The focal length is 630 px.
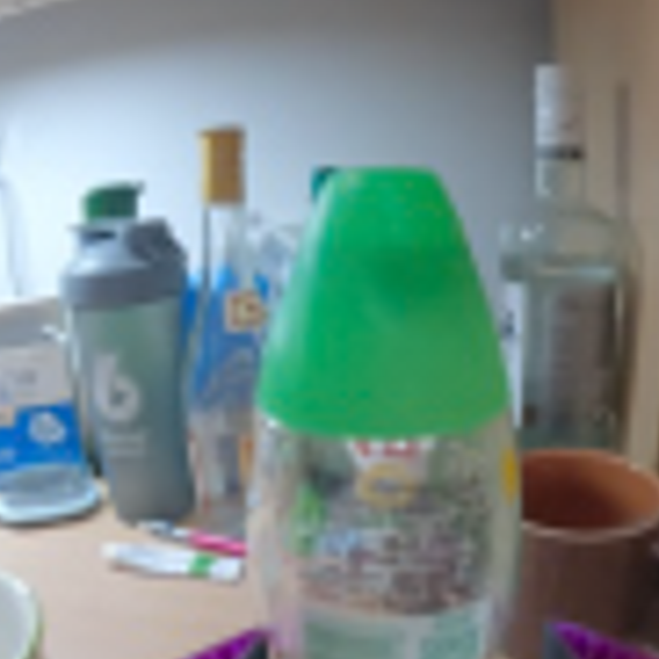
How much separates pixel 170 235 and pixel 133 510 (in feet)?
0.665

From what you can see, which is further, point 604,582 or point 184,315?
point 184,315

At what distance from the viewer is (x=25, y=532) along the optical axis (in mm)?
437

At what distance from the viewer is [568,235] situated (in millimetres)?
352

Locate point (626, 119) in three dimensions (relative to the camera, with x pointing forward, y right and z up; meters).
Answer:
(0.352, 0.181, 0.136)

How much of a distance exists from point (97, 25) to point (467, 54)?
1.367 ft

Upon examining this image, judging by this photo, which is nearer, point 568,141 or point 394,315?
point 394,315

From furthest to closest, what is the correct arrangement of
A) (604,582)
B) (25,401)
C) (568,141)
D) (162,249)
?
(25,401) → (162,249) → (568,141) → (604,582)

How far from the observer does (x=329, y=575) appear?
0.389 feet

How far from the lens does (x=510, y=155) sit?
2.062 ft

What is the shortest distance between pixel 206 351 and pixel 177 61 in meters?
0.397

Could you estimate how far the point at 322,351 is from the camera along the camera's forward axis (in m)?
0.122

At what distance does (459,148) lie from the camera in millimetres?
632

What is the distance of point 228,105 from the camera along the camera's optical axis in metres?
0.649

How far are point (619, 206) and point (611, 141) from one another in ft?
0.157

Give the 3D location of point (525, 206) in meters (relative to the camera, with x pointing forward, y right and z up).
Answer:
(0.639, 0.203, 0.133)

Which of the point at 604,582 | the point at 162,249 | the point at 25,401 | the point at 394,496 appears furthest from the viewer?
the point at 25,401

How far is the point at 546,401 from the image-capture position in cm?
37.2

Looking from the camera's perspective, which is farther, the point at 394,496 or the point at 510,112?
the point at 510,112

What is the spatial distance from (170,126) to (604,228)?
0.487 m

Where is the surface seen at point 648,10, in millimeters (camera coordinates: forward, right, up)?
(297, 174, 189)

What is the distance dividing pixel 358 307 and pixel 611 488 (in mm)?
268

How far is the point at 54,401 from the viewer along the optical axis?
50.7 centimetres
